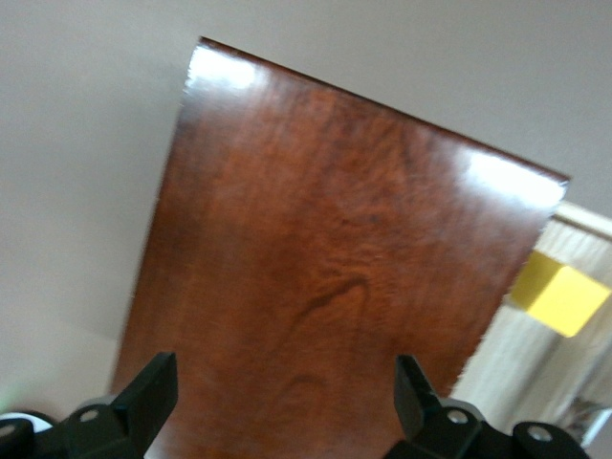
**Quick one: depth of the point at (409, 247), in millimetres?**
258 mm

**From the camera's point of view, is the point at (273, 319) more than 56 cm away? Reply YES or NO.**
NO

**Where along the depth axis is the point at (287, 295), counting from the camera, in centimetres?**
27.3 cm

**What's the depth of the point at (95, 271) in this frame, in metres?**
0.518 m

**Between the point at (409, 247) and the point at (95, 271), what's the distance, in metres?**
0.456 m

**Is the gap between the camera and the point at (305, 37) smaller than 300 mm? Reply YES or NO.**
NO

